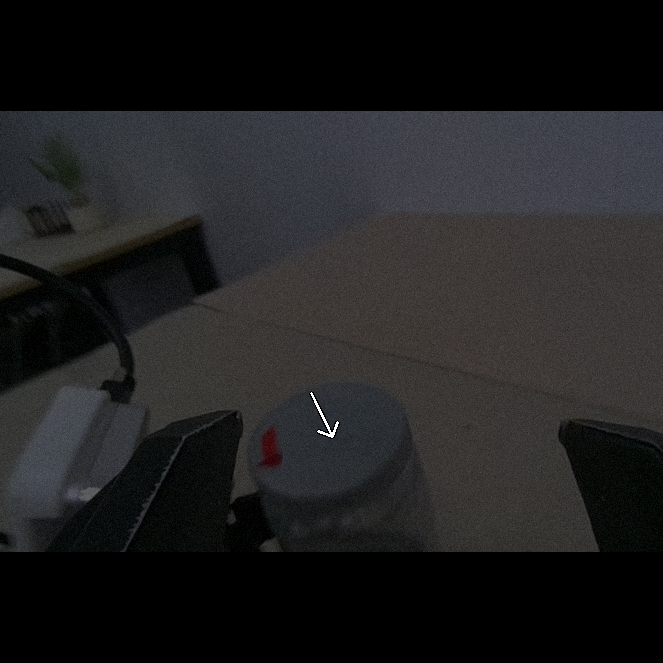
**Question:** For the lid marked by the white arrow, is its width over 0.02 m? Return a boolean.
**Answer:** True

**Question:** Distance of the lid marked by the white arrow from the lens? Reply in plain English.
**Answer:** From where the picture was taken, the lid marked by the white arrow is about 0.176 m away.

